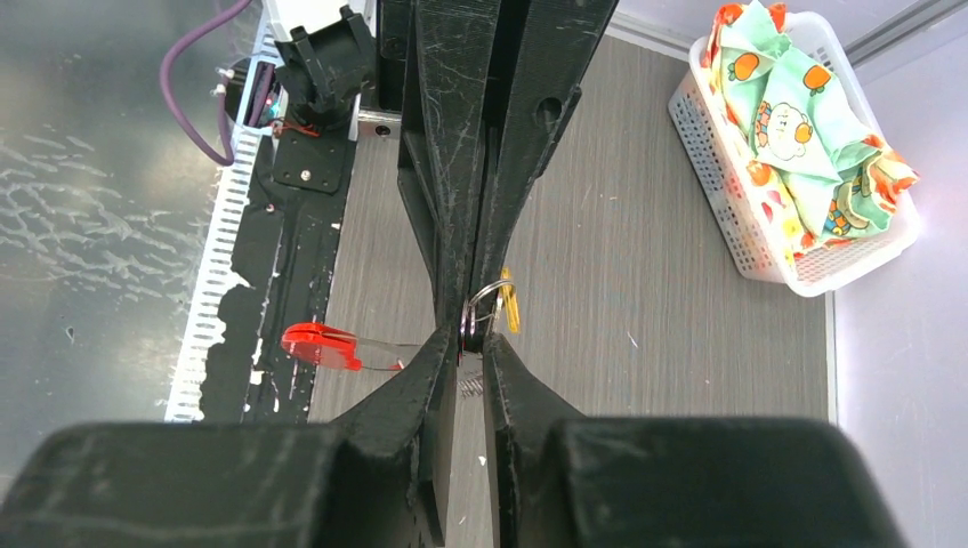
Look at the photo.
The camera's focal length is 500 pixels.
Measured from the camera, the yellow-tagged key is 162 mm away.
